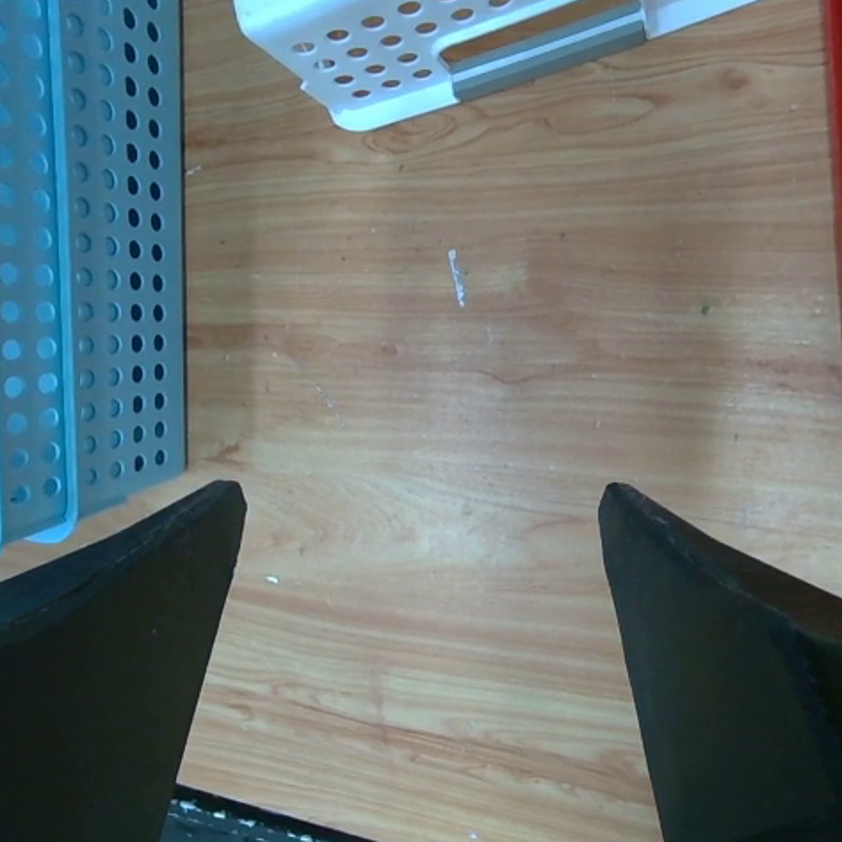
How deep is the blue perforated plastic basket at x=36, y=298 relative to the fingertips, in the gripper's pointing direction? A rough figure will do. around 13 cm
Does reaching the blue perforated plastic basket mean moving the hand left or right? left
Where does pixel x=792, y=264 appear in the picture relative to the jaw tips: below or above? above
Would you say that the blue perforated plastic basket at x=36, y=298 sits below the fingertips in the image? no
